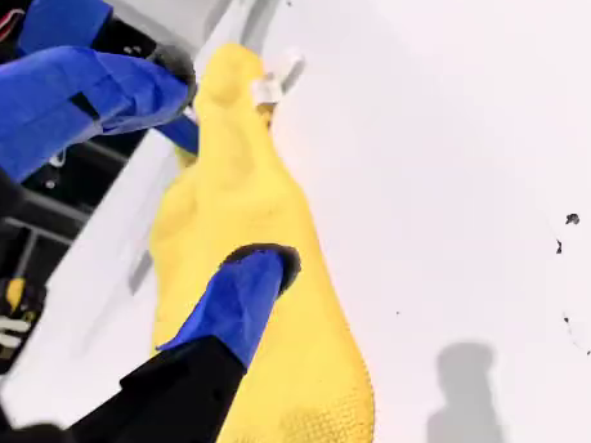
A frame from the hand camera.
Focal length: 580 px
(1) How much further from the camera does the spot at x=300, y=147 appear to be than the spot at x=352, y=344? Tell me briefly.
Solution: About 11.5 centimeters further away.
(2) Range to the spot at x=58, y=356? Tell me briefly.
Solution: About 62.2 centimeters.
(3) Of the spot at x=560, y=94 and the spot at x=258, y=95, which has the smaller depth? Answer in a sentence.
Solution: The spot at x=560, y=94 sits closer.
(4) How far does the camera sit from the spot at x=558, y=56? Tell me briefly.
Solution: Close to 18.1 centimeters.
